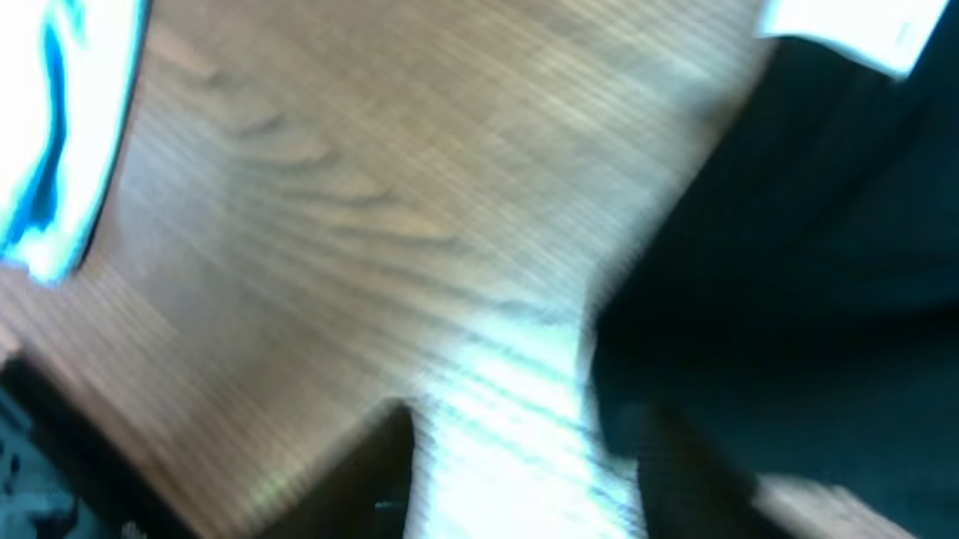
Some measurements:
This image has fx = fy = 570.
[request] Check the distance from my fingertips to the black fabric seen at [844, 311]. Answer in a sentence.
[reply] That's about 12.5 cm.
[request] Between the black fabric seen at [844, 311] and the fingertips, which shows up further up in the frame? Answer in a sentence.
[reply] The black fabric seen at [844, 311] is further up in the frame.
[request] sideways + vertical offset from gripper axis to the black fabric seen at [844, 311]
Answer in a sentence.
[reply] Move 9.8 cm right and 2.5 cm down.
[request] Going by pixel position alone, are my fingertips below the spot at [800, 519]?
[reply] No.
